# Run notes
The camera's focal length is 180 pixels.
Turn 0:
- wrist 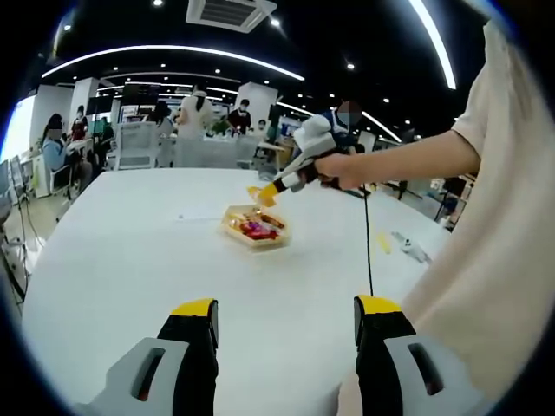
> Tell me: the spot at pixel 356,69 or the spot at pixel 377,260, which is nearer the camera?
the spot at pixel 377,260
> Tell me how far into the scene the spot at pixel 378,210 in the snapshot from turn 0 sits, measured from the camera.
1075 millimeters
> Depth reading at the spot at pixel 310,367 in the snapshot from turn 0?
207 millimeters
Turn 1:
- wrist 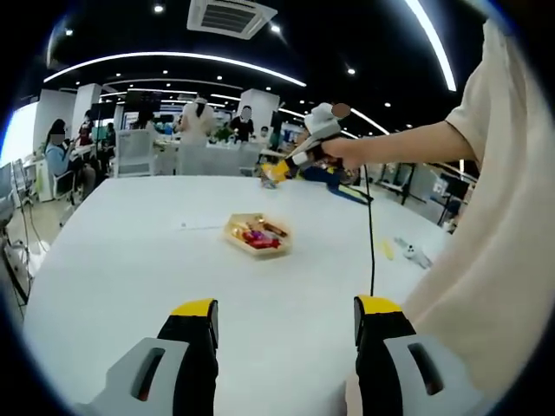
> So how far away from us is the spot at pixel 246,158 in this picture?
2466 millimeters
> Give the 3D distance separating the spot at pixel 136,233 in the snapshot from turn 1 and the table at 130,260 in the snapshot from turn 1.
120 millimeters
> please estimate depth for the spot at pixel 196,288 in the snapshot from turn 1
317 millimeters
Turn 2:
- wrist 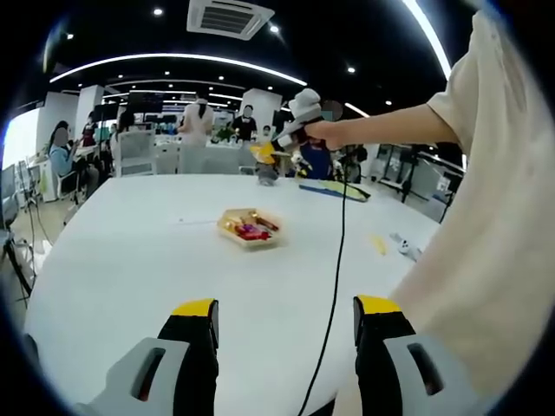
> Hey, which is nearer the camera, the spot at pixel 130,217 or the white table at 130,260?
the white table at 130,260
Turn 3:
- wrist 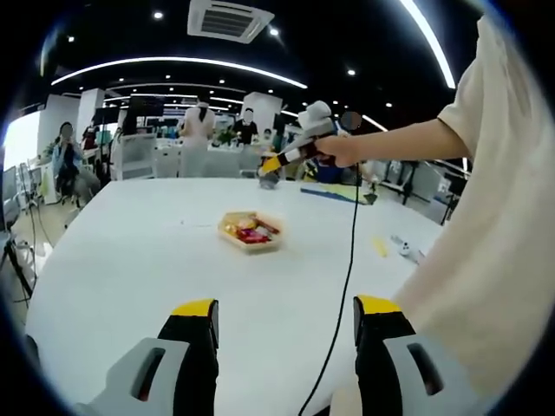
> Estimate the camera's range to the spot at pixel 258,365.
209 millimeters
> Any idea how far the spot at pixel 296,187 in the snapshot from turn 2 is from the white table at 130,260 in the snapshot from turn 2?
1004 millimeters
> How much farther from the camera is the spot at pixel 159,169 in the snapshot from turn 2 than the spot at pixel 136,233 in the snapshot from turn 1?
1717 millimeters
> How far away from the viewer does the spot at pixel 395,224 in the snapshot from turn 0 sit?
890 millimeters
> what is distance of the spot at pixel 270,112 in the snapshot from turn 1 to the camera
5048 millimeters
